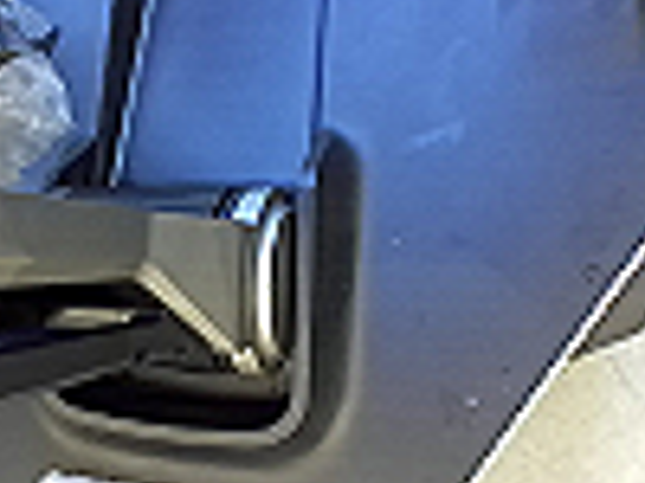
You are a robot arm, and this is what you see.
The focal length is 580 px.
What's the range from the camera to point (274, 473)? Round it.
0.38 meters
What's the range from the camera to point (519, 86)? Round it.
0.39 meters
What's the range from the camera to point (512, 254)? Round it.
0.38 meters
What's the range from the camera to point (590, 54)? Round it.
0.39 meters
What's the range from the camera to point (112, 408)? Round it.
0.42 meters
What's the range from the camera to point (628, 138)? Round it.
0.37 meters
